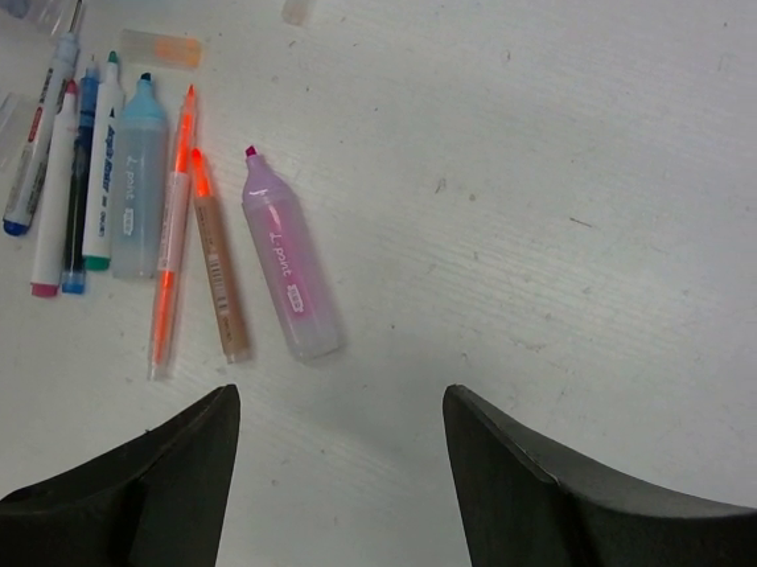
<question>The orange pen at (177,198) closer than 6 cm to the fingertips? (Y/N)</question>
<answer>N.</answer>
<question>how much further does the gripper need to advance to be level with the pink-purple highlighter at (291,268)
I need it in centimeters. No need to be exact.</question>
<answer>8 cm forward.</answer>
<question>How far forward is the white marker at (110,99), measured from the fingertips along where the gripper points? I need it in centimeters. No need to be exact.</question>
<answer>17 cm or so.</answer>
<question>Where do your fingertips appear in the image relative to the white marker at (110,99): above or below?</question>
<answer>The fingertips appear below the white marker at (110,99) in the image.</answer>
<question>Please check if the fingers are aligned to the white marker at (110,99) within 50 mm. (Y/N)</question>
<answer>N.</answer>
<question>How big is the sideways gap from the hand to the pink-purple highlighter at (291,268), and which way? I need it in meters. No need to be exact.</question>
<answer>It comes to 0.02 m to the left.</answer>
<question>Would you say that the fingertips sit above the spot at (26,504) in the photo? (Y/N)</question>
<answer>Y.</answer>
